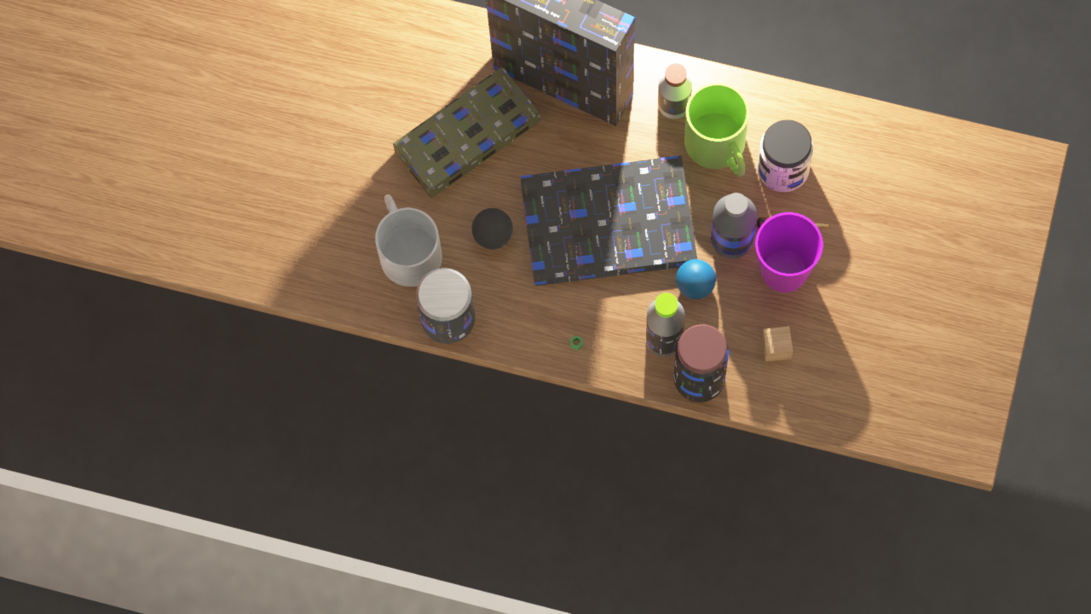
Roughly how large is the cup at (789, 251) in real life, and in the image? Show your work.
Physical size ≈ 10.8 cm
Edges: (789, 212), (789, 292)
Size in pixels = 292 − 212 = 80 px
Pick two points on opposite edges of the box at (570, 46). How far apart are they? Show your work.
Physical size ≈ 22.6 cm
Edges: (486, 7), (633, 75)
Size in pixels = √((633 − 486)² + (75 − 7)²) = 162 px
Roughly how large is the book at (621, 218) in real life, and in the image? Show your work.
Physical size ≈ 22.3 cm
Edges: (527, 231), (689, 210)
Size in pixels = √((689 − 527)² + (231 − 210)²) = 163 px
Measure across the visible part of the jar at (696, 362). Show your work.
Physical size ≈ 6.7 cm
Edges: (675, 361), (726, 365)
Size in pixels = √((726 − 675)² + (365 − 361)²) = 51 px
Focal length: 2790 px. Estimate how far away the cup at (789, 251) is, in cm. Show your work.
Depth = focal length × physical size / size in pixels = 2790 × 10.8 / 80 = 376.7 cm
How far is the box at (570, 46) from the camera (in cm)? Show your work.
Depth = focal length × physical size / size in pixels = 2790 × 22.6 / 162 = 389.2 cm
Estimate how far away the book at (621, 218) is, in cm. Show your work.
Depth = focal length × physical size / size in pixels = 2790 × 22.3 / 163 = 381.7 cm
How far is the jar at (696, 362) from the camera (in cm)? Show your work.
Depth = focal length × physical size / size in pixels = 2790 × 6.7 / 51 = 366.5 cm
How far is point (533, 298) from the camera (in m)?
3.818
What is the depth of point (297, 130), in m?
3.902
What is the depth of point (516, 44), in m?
3.791
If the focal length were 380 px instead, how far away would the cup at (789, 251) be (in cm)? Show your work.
Depth = focal length × physical size / size in pixels = 380 × 10.8 / 80 = 51.3 cm
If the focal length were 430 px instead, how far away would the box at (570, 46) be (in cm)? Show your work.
Depth = focal length × physical size / size in pixels = 430 × 22.6 / 162 = 60.0 cm
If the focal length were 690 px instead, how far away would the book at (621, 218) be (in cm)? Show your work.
Depth = focal length × physical size / size in pixels = 690 × 22.3 / 163 = 94.4 cm
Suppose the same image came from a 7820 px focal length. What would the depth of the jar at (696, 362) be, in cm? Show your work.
Depth = focal length × physical size / size in pixels = 7820 × 6.7 / 51 = 1027.3 cm
